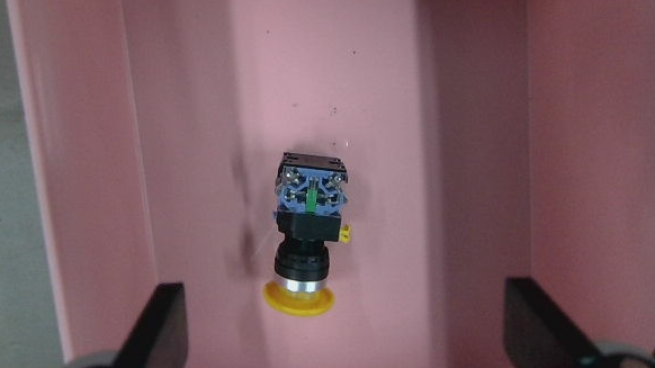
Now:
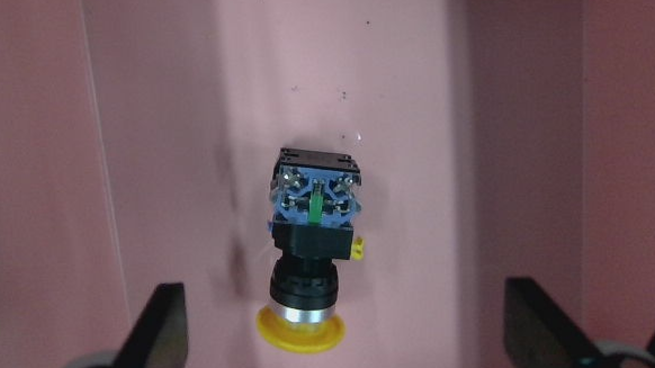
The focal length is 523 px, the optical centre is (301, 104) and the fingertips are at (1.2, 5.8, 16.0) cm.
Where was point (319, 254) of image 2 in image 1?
[314, 237]
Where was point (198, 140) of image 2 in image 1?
[217, 145]
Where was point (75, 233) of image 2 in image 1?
[122, 221]
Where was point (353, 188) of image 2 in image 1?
[341, 184]
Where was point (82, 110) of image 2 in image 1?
[126, 121]
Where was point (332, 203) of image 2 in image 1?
[324, 196]
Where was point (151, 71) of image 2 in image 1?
[180, 91]
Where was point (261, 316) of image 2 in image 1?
[267, 288]
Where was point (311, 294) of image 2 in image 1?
[307, 268]
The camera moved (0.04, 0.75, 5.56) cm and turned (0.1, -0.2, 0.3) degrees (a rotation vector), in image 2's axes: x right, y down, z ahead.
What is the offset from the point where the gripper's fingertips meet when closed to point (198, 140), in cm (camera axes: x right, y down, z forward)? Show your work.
Same point in image 1: (217, 145)
Lens distortion: small
With the camera's turn undone = (217, 145) rotated by (-0.1, 0.2, -0.3) degrees = (219, 146)
Shift in x = 219 − 198 = 21 px
Pixels from centre = 219 − 301 = -82 px
Depth = (focal length × move right − pixels from centre × move ahead) / shift = (523 × 0.04 − (-82) × 5.56) / 21 = (20.92 − (-455.92)) / 21 = 476.84 / 21 = 22.7 cm
Right of the camera = (x − centre x) × depth / focal length = (198 − 301) × 22.7 / 523 = -4.5 cm
Down from the camera = (y − centre y) × depth / focal length = (140 − 104) × 22.7 / 523 = 1.6 cm
Offset = (right, down, depth) − fingertips = (-4.5, 1.6, 22.7) − (1.2, 5.8, 16.0) = (-5.7, -4.2, 6.7) cm
Between the fingers? no
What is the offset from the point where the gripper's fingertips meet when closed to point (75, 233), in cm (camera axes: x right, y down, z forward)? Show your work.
Same point in image 1: (122, 221)
Lens distortion: small
With the camera's turn undone = (122, 221) rotated by (-0.1, 0.2, -0.3) degrees = (125, 223)
Shift in x = 125 − 75 = 50 px
Pixels from centre = 125 − 301 = -176 px
Depth = (focal length × move right − pixels from centre × move ahead) / shift = (523 × 0.04 − (-176) × 5.56) / 50 = (20.92 − (-978.56)) / 50 = 999.48 / 50 = 20.0 cm
Right of the camera = (x − centre x) × depth / focal length = (75 − 301) × 20.0 / 523 = -8.6 cm
Down from the camera = (y − centre y) × depth / focal length = (233 − 104) × 20.0 / 523 = 4.9 cm
Offset = (right, down, depth) − fingertips = (-8.6, 4.9, 20.0) − (1.2, 5.8, 16.0) = (-9.8, -0.9, 4.0) cm
Between the fingers? no
